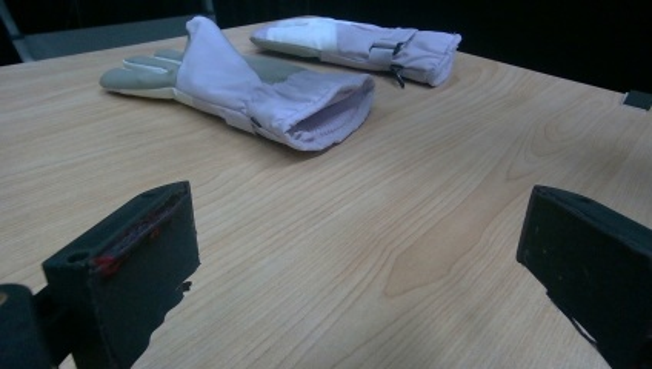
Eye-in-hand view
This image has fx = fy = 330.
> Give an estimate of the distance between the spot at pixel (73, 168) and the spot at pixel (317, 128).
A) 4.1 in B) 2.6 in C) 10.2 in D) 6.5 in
D
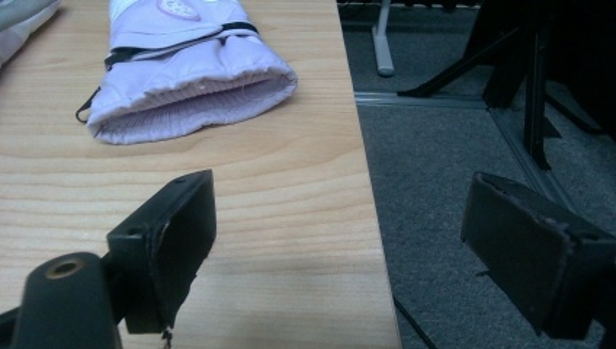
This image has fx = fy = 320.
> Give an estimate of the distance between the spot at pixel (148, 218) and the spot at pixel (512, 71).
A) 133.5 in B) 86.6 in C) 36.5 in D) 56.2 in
D
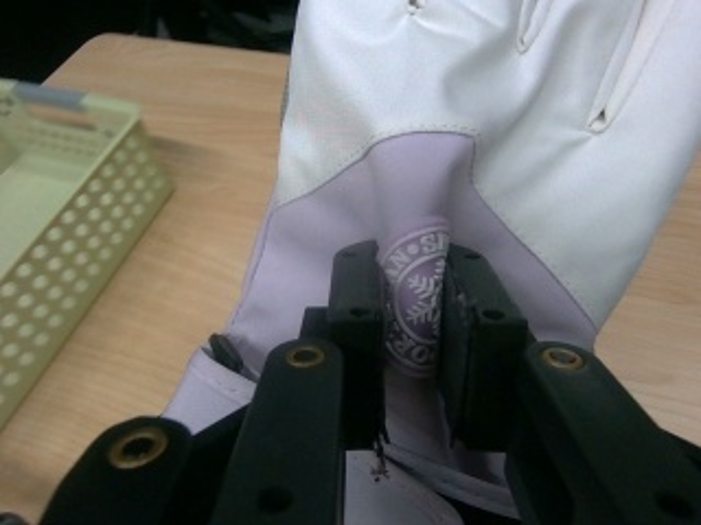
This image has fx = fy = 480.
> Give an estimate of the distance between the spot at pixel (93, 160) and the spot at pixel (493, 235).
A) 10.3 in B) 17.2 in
B
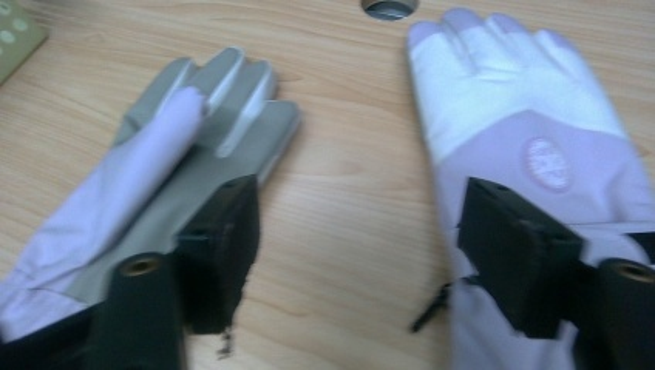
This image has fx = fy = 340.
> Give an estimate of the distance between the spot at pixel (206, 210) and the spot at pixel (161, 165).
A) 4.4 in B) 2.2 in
A
